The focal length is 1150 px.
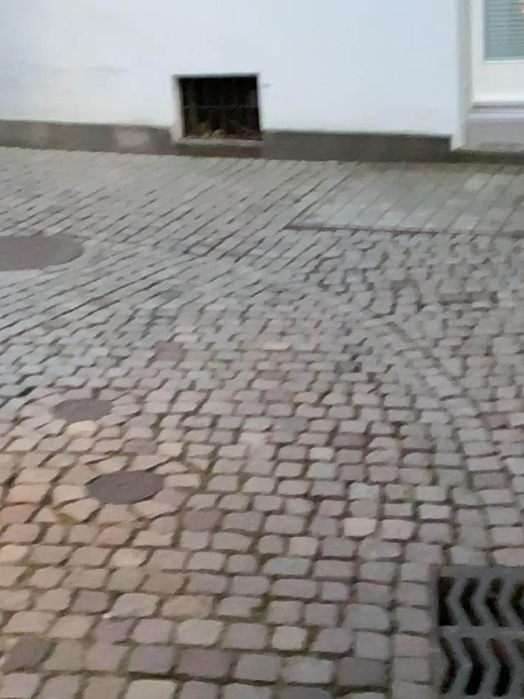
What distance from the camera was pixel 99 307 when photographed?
182 inches

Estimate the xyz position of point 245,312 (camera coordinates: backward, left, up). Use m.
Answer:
(-4.48, 0.06, 0.15)

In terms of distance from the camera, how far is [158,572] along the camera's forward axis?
2.74m

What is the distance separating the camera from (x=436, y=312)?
433 centimetres

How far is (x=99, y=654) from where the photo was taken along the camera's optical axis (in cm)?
242

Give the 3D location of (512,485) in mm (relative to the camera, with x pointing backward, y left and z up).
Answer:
(-3109, -679, -371)

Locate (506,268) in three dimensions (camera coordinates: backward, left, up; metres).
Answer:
(-4.61, -0.99, 0.33)

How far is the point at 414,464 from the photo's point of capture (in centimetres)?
325

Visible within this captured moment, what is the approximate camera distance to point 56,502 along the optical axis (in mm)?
3084

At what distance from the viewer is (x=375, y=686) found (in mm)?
2291

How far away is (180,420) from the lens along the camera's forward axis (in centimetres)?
356

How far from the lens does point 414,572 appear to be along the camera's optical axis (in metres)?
2.73
